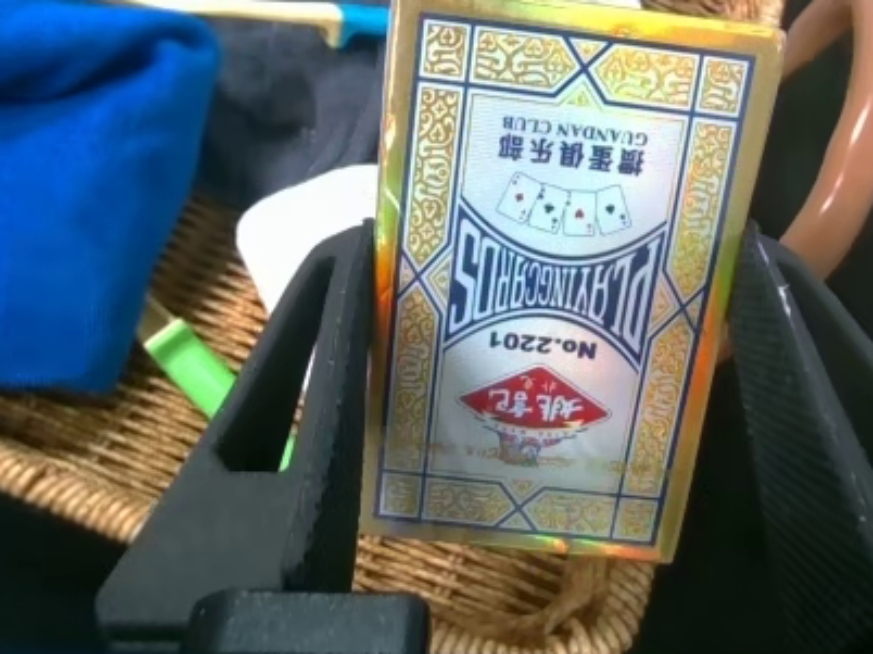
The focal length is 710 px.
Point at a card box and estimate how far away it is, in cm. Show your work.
Pixel: (554, 268)
Opposite edges: (530, 546), (590, 6)
Size in the image = sqrt((590 - 530)^2 + (546 - 6)^2) = 543 px
True size: about 10.0 cm
Distance from the camera = focal length * true size / size in the image = 710 * 10.0 / 543 = 13.1 cm
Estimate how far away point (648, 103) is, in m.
0.115
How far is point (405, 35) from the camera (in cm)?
11.4
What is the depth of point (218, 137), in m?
0.246
